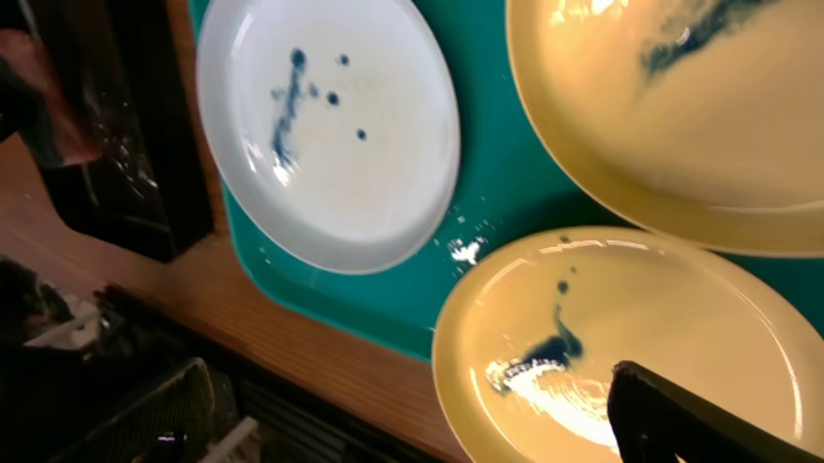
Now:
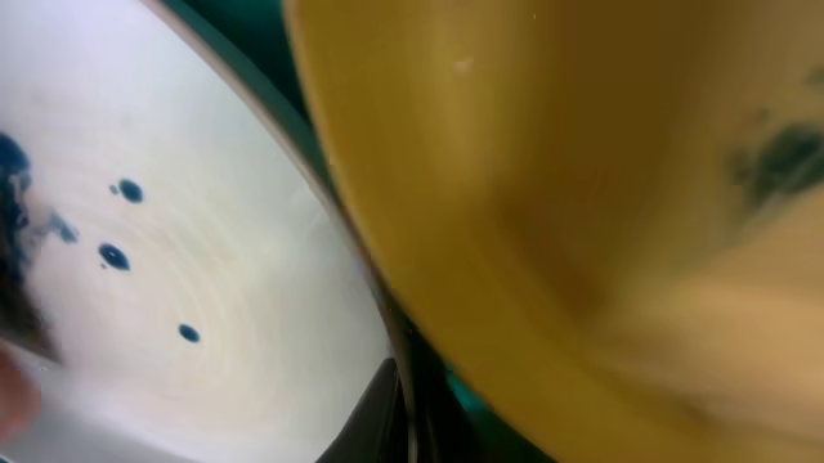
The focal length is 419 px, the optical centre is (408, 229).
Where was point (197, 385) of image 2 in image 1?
[395, 200]
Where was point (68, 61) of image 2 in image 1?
[396, 26]
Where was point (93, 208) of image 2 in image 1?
[377, 95]
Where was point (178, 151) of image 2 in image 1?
[431, 66]
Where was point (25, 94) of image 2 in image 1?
[368, 40]
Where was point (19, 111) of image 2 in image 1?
[362, 47]
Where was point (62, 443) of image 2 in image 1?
[306, 236]
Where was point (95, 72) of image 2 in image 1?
[406, 31]
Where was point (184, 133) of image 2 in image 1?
[437, 58]
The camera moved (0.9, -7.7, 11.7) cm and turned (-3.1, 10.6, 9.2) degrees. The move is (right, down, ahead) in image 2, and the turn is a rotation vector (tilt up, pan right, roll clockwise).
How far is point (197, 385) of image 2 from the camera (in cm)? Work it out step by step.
In image 1: (395, 200)
Lens distortion: small
Corrected for the turn = (395, 200) rotated by (3.1, -10.6, -9.2) degrees = (310, 185)
Disparity in y = 185 - 385 = -200 px
Pixels from centre = 185 - 229 = -44 px
Depth = (focal length · move down - pixels from centre · move ahead) / disparity = (419 · (-7.7) - (-44) · 11.7) / (-200) = (-3226.3 - (-514.8)) / (-200) = -2711.5 / (-200) = 13.6 cm
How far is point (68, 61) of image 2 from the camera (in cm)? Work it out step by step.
In image 1: (396, 26)
Lens distortion: small
Corrected for the turn = (396, 26) rotated by (3.1, -10.6, -9.2) degrees = (279, 2)
Disparity in x = 279 - 68 = 211 px
Pixels from centre = 279 - 408 = -129 px
Depth = (focal length · move right - pixels from centre · move ahead) / disparity = (419 · 0.9 - (-129) · 11.7) / 211 = (377.1 - (-1509.3)) / 211 = 1886.4 / 211 = 8.9 cm
